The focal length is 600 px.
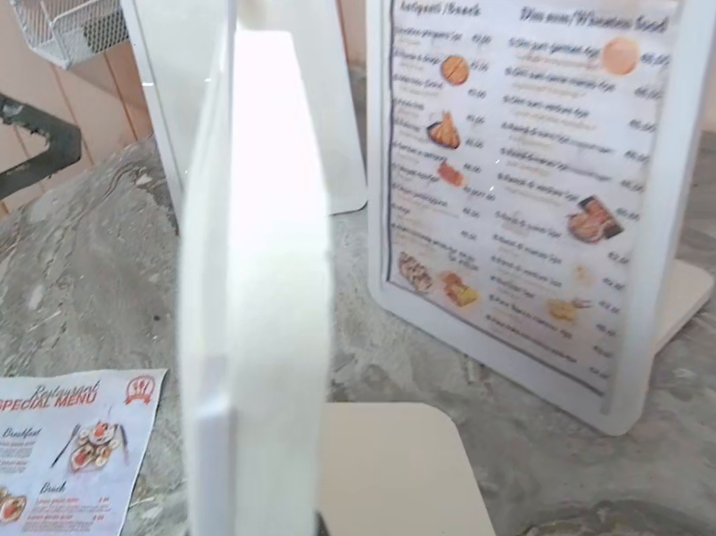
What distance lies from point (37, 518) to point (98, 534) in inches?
1.78

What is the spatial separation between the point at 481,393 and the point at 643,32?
0.194 meters

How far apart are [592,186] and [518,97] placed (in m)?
0.050

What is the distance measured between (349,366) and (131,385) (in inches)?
5.83

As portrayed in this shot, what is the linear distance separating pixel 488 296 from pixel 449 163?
0.240ft

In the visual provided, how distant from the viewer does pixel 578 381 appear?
1.085 ft

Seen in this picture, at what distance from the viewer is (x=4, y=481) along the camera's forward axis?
0.356 m

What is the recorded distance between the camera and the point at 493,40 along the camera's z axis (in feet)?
0.947

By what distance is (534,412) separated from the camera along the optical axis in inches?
13.66

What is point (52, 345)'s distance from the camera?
44.5 cm

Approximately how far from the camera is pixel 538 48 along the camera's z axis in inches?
10.84

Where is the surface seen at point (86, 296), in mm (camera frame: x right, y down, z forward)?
(-236, 22, 486)

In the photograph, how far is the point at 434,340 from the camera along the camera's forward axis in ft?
1.303

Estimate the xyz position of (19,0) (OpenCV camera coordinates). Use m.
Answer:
(-0.362, -0.267, 0.566)

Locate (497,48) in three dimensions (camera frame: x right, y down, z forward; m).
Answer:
(0.063, -0.098, 0.288)

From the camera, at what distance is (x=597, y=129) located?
0.272 m

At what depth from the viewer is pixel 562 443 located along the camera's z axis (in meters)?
0.332
